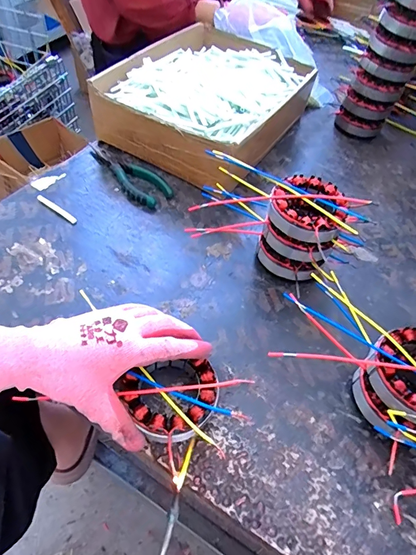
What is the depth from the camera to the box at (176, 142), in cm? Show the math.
Opposite edges: (91, 78), (266, 154)
True span across the view ≈ 30.8 cm
Span in the image = √((266 − 91)² + (154 − 78)²) = 191 px
Focal length ≈ 380 px
Depth = focal length × true span / span in the image = 380 × 30.8 / 191 = 61.3 cm
